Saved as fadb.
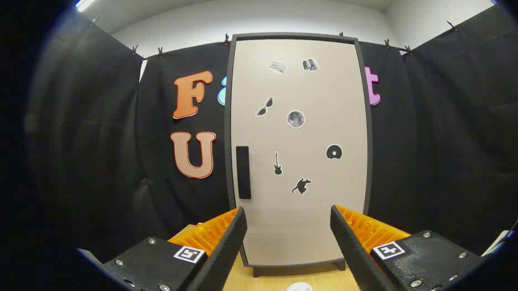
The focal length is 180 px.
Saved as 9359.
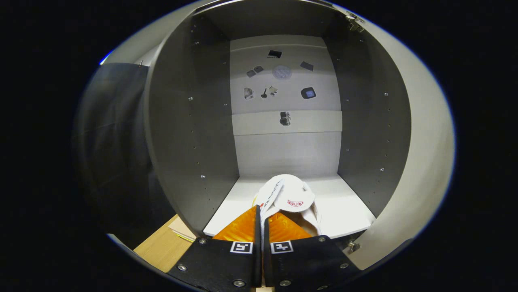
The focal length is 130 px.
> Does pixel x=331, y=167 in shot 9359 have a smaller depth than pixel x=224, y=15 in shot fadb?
yes
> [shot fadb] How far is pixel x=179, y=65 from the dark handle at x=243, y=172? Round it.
1.09 metres
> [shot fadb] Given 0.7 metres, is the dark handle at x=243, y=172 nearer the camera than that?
yes
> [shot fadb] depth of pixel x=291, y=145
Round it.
0.43 metres
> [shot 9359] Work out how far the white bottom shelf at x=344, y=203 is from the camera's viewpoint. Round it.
0.25 metres
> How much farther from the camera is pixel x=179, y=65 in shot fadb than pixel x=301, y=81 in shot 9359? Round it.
0.70 metres
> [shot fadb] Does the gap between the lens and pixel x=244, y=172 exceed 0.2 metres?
yes
